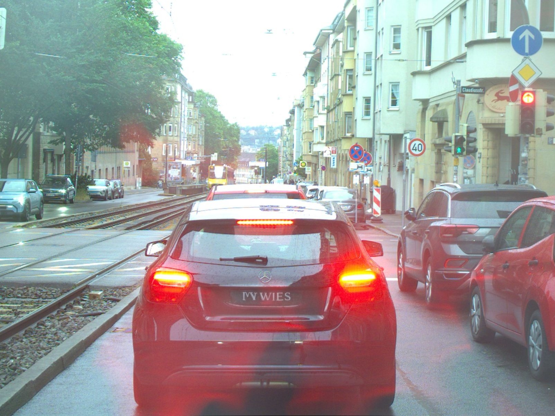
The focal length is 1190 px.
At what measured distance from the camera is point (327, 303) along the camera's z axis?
7642mm

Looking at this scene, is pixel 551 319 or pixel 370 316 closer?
pixel 370 316

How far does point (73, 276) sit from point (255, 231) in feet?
36.1

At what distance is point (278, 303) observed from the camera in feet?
24.8

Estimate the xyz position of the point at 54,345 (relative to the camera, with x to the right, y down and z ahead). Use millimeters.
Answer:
(-2128, 1303, 11393)

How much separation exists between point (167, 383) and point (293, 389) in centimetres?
81

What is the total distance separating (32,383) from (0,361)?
2.17 meters

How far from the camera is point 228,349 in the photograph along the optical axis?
24.7ft

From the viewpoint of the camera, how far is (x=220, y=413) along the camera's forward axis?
7634 mm

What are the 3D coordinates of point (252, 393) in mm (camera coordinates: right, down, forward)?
(-158, 1180, 7624)

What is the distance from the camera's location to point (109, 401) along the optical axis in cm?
851

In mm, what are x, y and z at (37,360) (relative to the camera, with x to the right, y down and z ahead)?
(-2041, 1290, 10146)

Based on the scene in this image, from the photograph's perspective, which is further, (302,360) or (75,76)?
(75,76)

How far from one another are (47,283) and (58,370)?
792cm

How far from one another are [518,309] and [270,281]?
3356mm

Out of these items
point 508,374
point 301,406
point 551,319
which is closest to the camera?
point 301,406

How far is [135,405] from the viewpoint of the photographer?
25.9 feet

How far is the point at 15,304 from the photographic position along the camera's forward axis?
15.8 metres

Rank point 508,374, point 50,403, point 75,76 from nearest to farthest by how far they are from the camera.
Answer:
point 50,403, point 508,374, point 75,76

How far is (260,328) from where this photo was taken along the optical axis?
7.57 m

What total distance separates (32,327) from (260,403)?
17.7 feet

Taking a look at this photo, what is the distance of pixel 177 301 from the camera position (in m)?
7.62

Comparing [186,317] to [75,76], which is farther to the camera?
[75,76]
